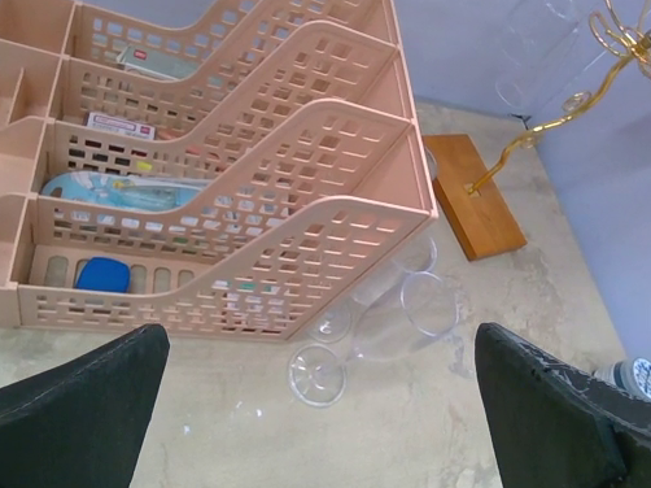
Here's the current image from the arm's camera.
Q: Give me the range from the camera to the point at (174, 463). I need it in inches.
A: 17.7 inches
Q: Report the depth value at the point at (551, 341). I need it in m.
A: 0.729 metres
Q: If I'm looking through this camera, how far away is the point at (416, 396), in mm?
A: 588 millimetres
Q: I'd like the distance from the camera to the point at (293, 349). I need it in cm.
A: 54.9 centimetres
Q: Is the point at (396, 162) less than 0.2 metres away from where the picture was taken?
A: no
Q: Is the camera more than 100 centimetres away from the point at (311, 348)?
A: no
